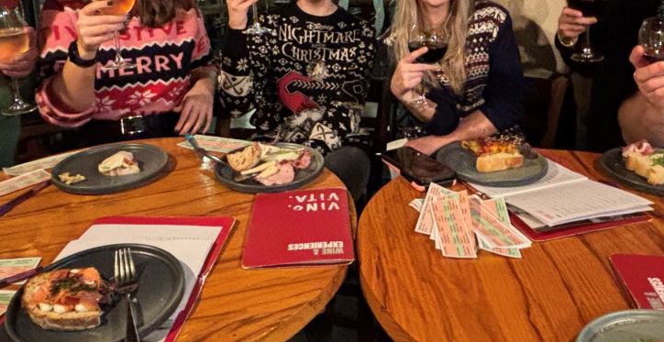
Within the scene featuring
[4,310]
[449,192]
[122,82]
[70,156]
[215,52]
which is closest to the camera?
[4,310]

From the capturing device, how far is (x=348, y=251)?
1276 mm

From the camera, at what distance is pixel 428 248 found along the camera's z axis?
4.31 ft

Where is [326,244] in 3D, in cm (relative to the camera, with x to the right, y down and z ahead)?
(-1, 15, 130)

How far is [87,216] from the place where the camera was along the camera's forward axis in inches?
57.9

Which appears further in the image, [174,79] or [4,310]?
[174,79]

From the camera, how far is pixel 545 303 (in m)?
1.12

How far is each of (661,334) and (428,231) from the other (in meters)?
0.50

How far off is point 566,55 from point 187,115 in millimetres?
1590

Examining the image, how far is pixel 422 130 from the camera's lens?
8.23 feet

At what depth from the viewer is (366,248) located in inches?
52.2

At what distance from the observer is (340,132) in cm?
254

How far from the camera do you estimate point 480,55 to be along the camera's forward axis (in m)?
2.51

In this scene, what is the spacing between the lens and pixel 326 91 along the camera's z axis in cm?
255

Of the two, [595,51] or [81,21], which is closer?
[81,21]

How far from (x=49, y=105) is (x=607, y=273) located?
1.86m

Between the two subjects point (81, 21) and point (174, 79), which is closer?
point (81, 21)

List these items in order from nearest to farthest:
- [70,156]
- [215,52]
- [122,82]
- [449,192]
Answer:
[449,192] < [70,156] < [122,82] < [215,52]

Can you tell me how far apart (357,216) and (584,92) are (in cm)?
197

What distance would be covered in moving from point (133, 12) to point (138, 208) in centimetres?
128

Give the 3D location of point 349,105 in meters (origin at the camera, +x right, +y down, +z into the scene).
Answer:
(0.08, -0.27, 2.56)

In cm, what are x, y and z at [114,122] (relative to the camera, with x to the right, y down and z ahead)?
(-87, -20, 253)

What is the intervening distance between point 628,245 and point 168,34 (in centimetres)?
194
